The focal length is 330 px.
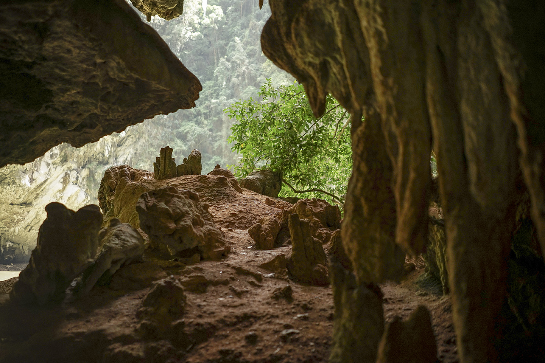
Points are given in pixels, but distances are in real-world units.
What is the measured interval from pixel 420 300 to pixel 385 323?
0.72 metres

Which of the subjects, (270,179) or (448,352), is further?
(270,179)

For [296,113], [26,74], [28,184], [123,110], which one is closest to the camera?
[26,74]

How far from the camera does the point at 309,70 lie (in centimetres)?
246

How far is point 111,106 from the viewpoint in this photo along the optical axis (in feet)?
11.8

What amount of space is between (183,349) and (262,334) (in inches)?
22.9

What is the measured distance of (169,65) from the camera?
340cm

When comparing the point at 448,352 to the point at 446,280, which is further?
the point at 446,280

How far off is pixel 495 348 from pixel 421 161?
5.12 feet

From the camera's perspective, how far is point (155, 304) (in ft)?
8.41

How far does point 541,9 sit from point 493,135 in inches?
19.1

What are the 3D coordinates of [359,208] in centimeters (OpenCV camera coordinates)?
(54, 17, 205)

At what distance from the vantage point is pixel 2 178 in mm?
15031

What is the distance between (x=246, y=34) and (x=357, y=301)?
113ft

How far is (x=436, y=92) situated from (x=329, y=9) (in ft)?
2.88

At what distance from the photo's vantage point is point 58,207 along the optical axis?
116 inches

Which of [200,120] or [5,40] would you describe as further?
[200,120]

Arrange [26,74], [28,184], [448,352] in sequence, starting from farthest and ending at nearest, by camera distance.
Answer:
[28,184], [26,74], [448,352]

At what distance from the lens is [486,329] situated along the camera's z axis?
4.99 feet

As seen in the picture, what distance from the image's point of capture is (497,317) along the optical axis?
7.68ft

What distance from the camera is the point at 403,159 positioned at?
171 cm

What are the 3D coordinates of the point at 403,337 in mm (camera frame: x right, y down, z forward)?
(743, 887, 1867)

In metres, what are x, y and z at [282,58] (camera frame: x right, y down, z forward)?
(0.08, -0.98, 2.61)
